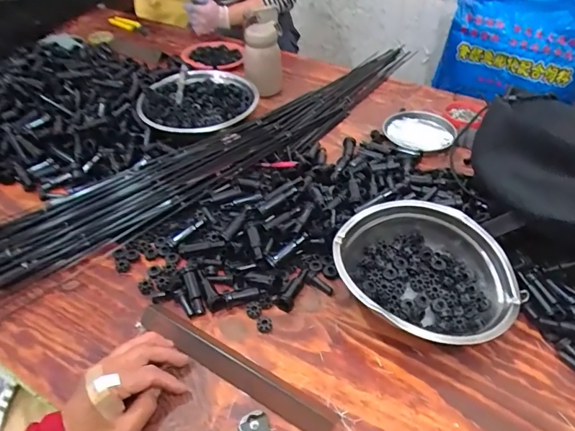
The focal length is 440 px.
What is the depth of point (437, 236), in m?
0.504
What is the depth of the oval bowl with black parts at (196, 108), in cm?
84.5
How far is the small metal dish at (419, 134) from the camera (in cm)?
85.5
